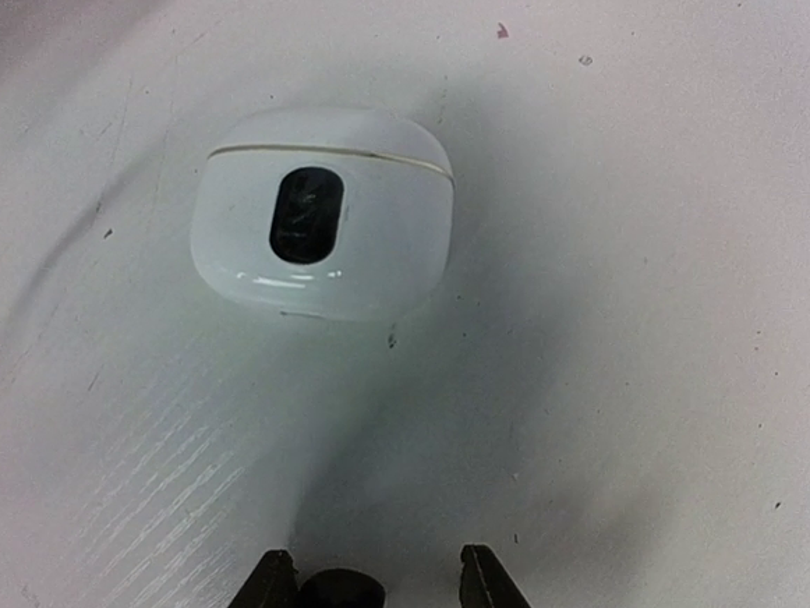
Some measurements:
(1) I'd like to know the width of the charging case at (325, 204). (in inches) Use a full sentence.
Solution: The span of the charging case at (325, 204) from edge to edge is 2.0 inches.
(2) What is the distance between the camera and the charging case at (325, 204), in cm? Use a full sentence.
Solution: The estimated depth of the charging case at (325, 204) from the camera is 8.6 centimetres.
